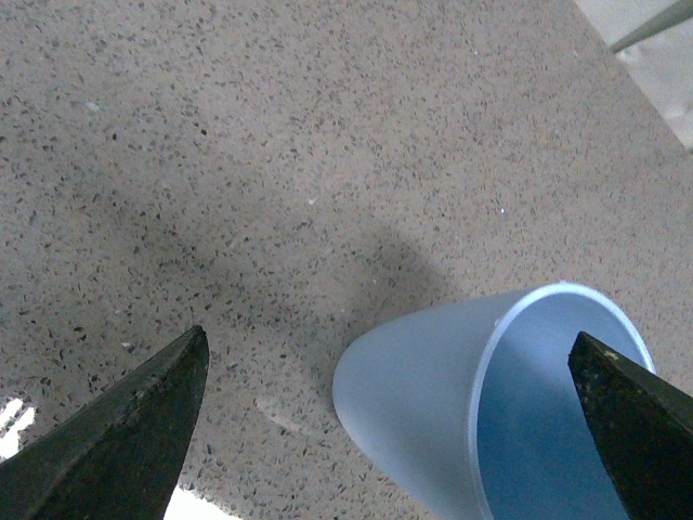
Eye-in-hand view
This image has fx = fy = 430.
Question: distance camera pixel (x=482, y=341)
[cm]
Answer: About 10.1 cm from the camera.

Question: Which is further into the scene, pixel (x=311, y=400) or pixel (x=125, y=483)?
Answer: Pixel (x=311, y=400).

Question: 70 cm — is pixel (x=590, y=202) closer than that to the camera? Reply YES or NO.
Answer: YES

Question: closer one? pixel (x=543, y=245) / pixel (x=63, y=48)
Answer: The nearer one is pixel (x=63, y=48).

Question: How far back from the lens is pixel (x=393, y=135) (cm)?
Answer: I'd say 23.2 cm.

